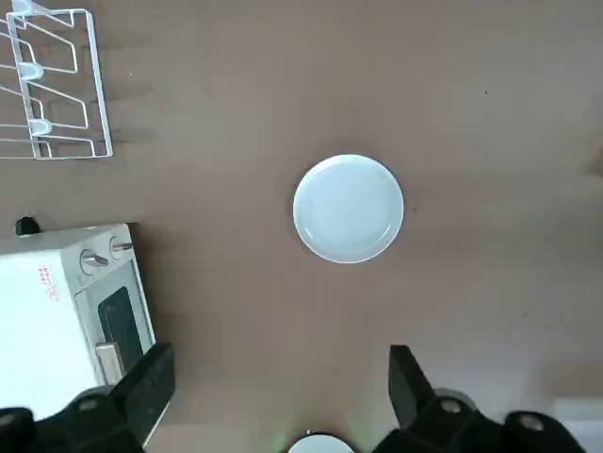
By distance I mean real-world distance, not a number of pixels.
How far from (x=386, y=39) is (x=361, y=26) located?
4.4 centimetres

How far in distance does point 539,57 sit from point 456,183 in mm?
226

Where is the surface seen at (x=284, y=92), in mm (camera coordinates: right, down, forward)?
(-31, -228, 597)

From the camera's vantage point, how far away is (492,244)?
636 millimetres

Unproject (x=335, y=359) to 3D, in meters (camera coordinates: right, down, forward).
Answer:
(0.063, 0.244, 0.700)

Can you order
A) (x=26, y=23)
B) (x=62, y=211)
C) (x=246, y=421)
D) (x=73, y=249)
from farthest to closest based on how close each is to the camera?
(x=246, y=421) → (x=62, y=211) → (x=26, y=23) → (x=73, y=249)

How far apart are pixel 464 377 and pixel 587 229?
1.128 feet

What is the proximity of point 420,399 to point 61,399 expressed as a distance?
0.58 meters

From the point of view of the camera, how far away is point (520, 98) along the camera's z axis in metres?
0.58

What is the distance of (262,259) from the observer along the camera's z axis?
66.2cm

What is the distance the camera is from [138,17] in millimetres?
582

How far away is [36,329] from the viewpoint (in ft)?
1.59

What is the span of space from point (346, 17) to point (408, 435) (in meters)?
0.62

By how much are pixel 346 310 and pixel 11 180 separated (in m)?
0.65

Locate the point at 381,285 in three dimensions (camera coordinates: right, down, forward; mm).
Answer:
(141, 97, 663)

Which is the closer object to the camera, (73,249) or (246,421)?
(73,249)

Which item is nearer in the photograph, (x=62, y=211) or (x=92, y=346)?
(x=92, y=346)

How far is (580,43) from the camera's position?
559 millimetres

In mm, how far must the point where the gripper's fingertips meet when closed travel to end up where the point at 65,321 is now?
451

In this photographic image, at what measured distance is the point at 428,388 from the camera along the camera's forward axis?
10.8 cm

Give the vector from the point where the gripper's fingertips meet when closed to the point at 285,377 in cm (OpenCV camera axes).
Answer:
(-2.5, 23.4, 55.8)

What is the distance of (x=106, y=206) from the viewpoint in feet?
2.15

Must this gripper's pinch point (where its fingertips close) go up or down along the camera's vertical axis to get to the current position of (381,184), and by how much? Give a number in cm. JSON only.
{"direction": "up", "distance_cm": 12.9}

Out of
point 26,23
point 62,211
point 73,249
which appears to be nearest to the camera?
point 73,249

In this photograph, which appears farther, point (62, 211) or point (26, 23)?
point (62, 211)

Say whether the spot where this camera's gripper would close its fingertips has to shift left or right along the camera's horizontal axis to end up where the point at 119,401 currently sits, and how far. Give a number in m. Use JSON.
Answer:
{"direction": "left", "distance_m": 0.045}

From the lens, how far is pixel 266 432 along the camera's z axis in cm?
74.7
